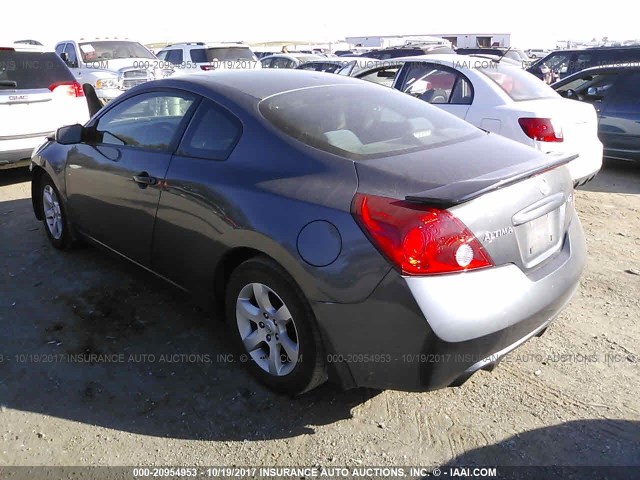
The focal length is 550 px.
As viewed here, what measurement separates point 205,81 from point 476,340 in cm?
218

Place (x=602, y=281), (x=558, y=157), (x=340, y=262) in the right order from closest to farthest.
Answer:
(x=340, y=262) < (x=558, y=157) < (x=602, y=281)

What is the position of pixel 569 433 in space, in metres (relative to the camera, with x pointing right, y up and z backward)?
(1.17, -0.90, -2.59)

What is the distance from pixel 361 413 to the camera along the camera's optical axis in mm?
2775

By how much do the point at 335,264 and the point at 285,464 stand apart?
93 cm

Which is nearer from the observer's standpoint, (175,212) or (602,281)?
(175,212)

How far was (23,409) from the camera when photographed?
281 centimetres

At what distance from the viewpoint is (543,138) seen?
5.44 meters

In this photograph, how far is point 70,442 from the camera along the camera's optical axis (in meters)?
2.59

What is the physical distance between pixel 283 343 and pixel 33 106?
5515 mm

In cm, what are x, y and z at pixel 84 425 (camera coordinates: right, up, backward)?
(-114, -90, -269)

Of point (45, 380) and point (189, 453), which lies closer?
point (189, 453)

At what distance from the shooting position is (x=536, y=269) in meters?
2.53

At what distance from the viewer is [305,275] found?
2.44m

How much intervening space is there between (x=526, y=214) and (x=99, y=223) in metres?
2.88

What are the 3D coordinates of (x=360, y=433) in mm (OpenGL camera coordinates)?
(192, -920, -2635)

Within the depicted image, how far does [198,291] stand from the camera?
3.18m

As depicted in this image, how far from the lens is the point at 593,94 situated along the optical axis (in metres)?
7.95

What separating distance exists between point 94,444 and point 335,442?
1118 mm

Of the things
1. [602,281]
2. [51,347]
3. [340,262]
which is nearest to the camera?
[340,262]

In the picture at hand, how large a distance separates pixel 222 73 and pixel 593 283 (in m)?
3.07

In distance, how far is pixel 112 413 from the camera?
2.77m
